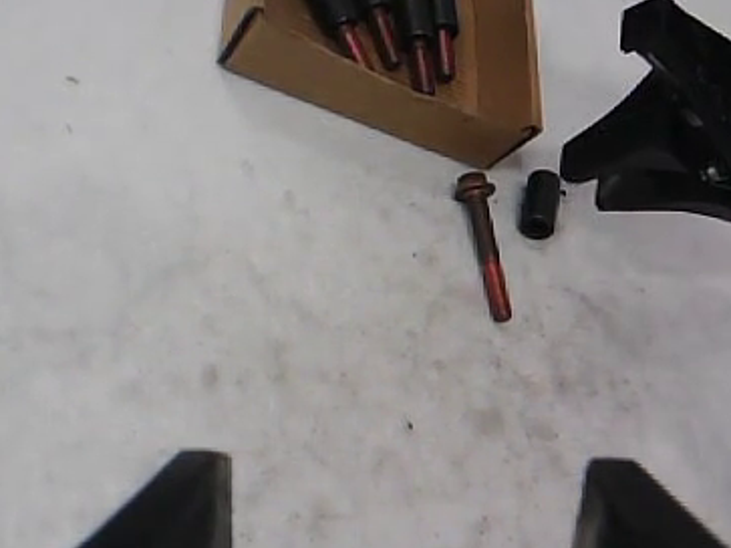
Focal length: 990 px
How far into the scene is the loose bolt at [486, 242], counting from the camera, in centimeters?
about 46.6 cm
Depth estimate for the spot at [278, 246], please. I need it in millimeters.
about 415 mm
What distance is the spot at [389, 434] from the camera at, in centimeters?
about 40.0 cm
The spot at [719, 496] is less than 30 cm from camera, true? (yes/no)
no
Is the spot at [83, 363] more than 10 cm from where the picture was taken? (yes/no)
yes
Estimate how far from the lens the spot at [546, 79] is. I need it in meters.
about 0.566 m
